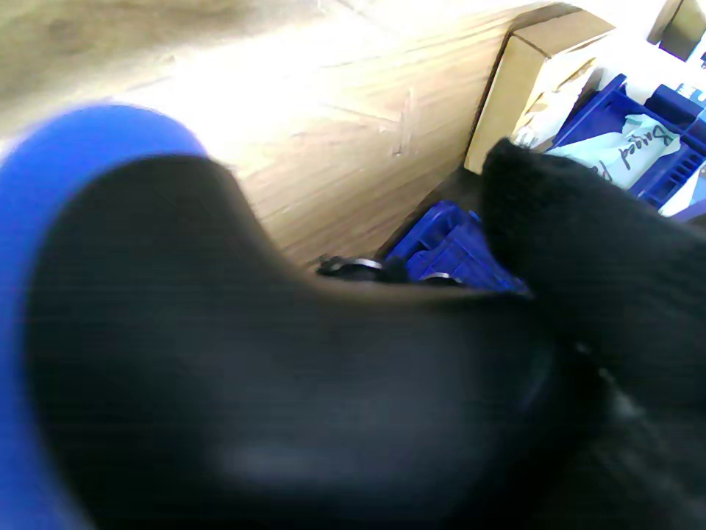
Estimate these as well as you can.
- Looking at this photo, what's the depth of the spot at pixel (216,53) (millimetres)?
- It's 141 millimetres away.
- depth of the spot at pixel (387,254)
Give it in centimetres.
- Looks like 35.6 centimetres.
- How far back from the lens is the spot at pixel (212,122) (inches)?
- Roughly 6.2 inches.
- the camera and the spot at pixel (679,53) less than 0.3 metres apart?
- Nope.
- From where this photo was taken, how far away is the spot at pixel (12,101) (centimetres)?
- 11.6 centimetres or so.
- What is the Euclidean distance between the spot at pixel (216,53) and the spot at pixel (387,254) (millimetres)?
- Roughly 238 millimetres in a straight line.
